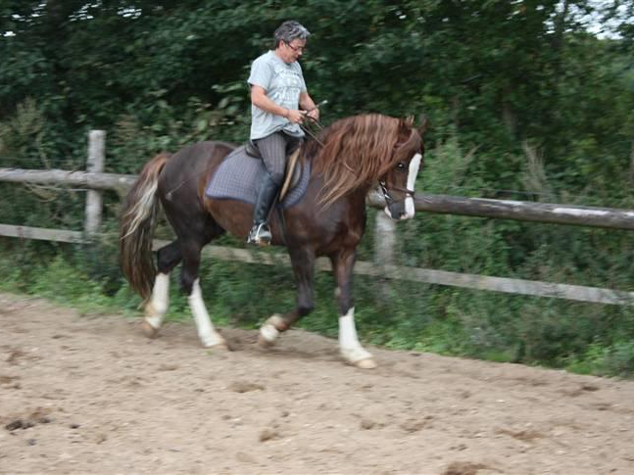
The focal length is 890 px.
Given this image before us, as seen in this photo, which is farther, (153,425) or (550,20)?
(550,20)

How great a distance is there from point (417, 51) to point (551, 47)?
5.75 feet

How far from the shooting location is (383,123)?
23.3ft

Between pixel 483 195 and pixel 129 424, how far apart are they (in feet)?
17.0

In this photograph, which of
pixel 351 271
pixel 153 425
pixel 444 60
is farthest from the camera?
pixel 444 60

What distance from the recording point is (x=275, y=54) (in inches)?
289

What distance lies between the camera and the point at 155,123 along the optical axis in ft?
35.6

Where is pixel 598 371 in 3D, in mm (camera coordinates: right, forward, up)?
(2281, 7219, -1089)

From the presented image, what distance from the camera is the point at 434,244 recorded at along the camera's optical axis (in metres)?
8.69

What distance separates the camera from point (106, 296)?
379 inches

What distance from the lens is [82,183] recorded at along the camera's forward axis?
1001 cm

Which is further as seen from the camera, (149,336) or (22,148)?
(22,148)

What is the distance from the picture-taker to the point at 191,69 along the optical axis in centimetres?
1144

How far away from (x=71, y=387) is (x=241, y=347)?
75.1 inches

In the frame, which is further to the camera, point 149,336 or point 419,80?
point 419,80

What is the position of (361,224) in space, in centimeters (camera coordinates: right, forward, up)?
(36, 735, 11)

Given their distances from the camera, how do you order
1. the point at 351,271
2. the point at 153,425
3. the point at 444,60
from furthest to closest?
the point at 444,60 > the point at 351,271 > the point at 153,425

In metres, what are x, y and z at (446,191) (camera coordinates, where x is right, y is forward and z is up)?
(1.28, 8.80, 0.46)

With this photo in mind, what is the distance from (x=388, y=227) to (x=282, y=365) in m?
2.04

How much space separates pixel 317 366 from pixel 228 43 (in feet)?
18.4

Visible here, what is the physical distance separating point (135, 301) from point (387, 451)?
478 cm

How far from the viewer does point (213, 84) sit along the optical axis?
1185cm

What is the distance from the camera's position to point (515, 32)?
35.2 ft
